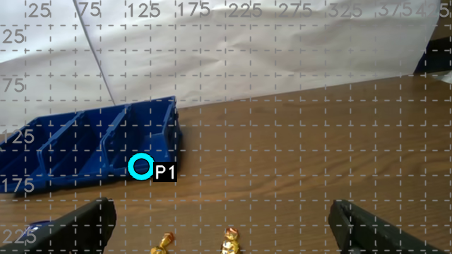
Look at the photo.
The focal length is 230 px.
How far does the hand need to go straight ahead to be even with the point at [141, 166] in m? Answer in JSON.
{"value_m": 0.217}

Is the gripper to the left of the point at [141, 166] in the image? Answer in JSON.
{"value": false}

